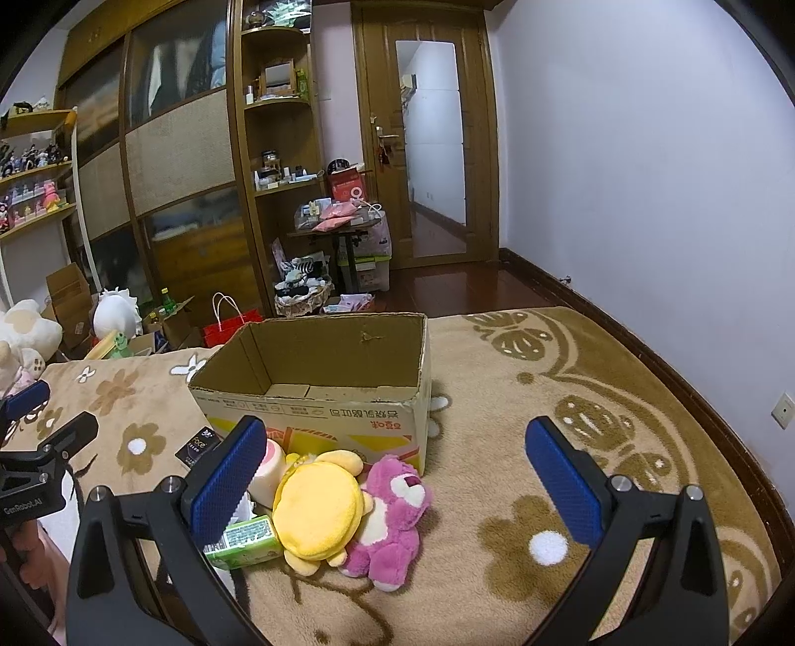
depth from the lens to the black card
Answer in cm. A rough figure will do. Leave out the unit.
32
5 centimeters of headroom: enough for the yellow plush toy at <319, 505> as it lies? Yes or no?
no
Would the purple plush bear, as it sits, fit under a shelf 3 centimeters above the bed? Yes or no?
no
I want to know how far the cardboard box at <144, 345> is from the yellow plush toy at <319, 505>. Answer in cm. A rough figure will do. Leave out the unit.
116
